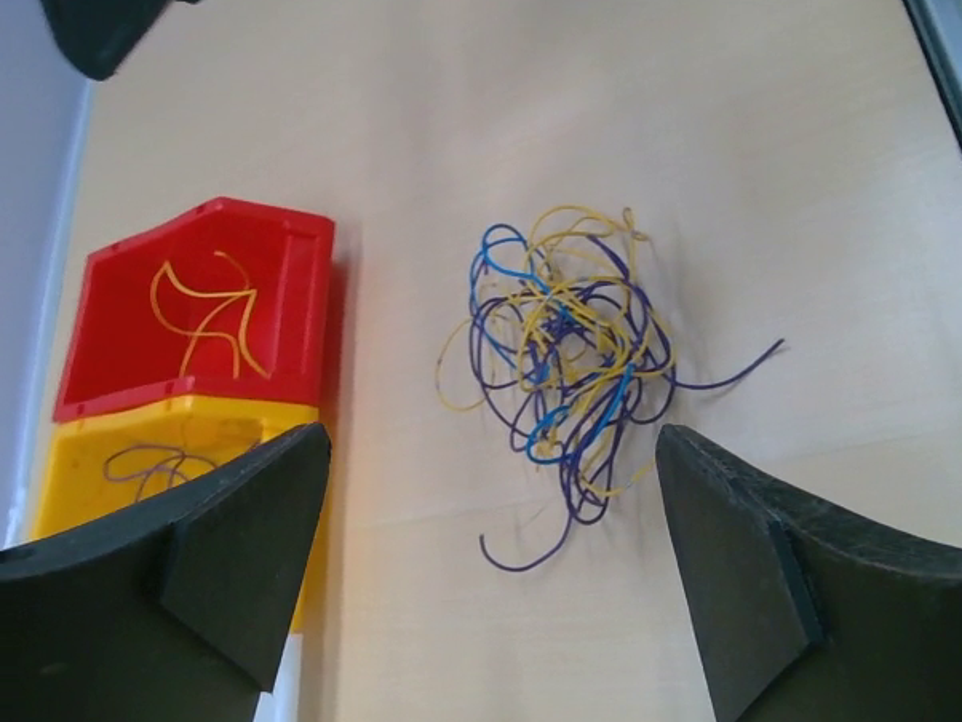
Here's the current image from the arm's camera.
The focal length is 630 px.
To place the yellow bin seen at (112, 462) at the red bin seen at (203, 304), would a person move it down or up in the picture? up
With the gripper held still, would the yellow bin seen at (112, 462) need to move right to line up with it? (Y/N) Y
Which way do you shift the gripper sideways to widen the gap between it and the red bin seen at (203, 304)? right
